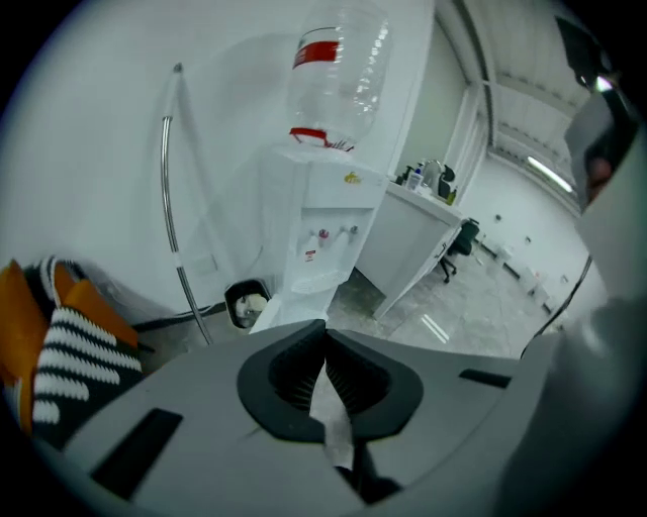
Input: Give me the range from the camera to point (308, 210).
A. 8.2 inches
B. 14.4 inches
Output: B.
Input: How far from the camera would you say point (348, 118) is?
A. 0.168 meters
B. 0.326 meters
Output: B.
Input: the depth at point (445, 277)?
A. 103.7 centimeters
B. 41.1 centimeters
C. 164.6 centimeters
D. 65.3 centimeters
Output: C.
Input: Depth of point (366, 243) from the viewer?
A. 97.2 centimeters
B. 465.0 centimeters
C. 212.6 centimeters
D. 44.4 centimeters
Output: A.
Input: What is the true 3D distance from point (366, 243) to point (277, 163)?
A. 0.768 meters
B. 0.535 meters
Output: A.
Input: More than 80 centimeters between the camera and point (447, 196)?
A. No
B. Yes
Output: B.
